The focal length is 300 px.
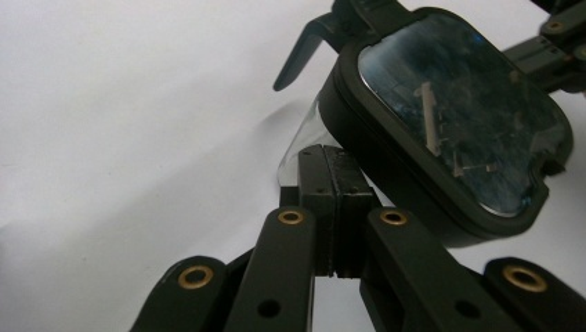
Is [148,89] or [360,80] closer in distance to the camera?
[360,80]

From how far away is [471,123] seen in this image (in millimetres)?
97

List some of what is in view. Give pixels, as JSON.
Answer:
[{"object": "container", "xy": [303, 137]}]

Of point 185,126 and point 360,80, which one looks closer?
point 360,80

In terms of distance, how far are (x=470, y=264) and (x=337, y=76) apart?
14.5cm

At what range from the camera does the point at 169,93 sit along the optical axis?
0.166 m

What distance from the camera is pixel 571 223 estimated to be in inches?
8.20

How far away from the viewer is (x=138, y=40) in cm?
17.7

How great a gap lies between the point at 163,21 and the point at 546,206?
287mm

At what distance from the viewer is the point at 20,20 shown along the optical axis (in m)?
0.162

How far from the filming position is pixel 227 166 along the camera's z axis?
156 mm

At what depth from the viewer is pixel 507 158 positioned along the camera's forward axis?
3.68 inches

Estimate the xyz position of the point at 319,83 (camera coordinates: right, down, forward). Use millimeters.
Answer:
(18, -55, 201)

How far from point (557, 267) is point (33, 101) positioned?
0.310 meters

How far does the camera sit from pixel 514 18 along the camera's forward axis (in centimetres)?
32.3

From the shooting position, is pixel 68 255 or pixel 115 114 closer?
pixel 68 255

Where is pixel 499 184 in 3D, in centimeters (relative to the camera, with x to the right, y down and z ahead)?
(6.2, 0.6, 8.9)

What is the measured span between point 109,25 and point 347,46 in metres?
0.153
